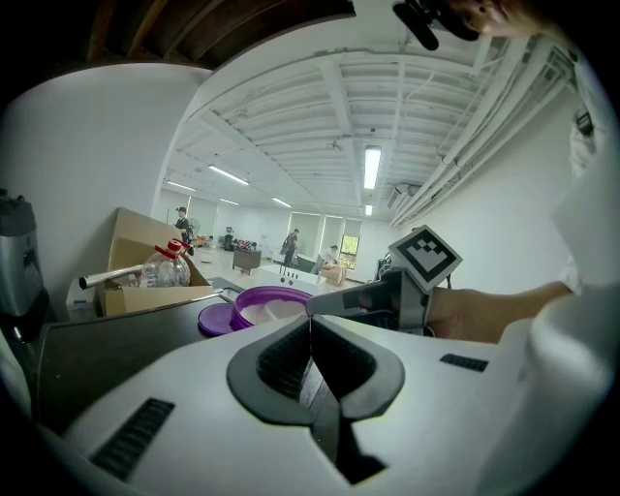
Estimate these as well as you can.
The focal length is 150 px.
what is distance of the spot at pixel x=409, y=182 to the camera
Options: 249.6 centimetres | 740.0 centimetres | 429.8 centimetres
249.6 centimetres

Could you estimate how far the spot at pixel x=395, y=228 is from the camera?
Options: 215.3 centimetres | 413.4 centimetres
413.4 centimetres

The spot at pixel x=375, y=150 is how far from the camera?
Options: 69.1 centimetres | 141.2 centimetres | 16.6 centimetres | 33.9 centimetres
141.2 centimetres

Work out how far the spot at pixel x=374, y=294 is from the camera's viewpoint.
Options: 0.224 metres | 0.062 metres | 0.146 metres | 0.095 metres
0.146 metres

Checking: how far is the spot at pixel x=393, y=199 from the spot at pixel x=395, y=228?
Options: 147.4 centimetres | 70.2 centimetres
147.4 centimetres

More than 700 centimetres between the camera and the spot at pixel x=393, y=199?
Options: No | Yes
No

